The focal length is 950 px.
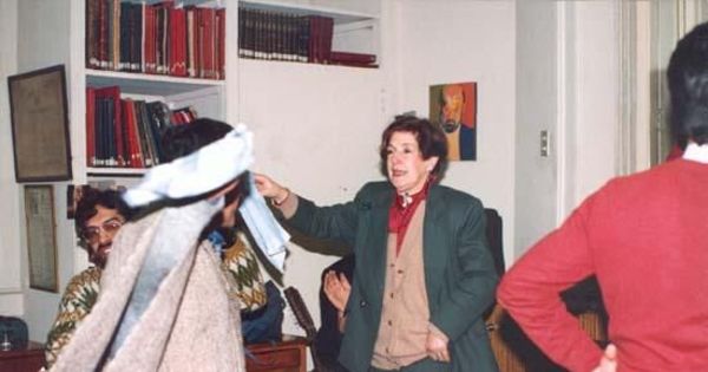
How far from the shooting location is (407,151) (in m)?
2.99

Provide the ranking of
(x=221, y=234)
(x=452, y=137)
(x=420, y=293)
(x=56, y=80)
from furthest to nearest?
(x=452, y=137) > (x=56, y=80) > (x=420, y=293) > (x=221, y=234)

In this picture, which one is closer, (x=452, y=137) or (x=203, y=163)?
(x=203, y=163)

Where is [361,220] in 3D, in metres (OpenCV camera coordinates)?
(0.02, 0.11, 3.05)

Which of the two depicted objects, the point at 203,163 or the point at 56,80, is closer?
the point at 203,163

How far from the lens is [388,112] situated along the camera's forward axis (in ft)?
14.1

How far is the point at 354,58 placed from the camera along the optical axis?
4.23m

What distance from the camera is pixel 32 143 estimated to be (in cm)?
366

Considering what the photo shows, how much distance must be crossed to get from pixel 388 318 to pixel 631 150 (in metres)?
1.49

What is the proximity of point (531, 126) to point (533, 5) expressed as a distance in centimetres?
49

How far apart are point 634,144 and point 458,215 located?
1.24m

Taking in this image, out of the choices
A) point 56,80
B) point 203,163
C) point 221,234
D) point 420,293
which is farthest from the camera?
point 56,80

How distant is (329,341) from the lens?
3.63m

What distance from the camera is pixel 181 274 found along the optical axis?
166 cm

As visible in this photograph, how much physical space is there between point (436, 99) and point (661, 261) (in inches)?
106

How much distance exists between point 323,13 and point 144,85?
2.89 feet

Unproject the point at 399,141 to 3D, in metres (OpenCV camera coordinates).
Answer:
(0.14, -0.14, 3.01)

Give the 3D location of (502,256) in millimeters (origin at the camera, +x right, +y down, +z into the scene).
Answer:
(580, 277, 3719)

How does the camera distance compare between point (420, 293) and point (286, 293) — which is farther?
point (286, 293)

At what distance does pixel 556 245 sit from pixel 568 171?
2.11 m

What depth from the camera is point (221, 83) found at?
150 inches

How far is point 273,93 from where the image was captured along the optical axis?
393cm

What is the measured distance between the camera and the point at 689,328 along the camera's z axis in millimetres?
1600
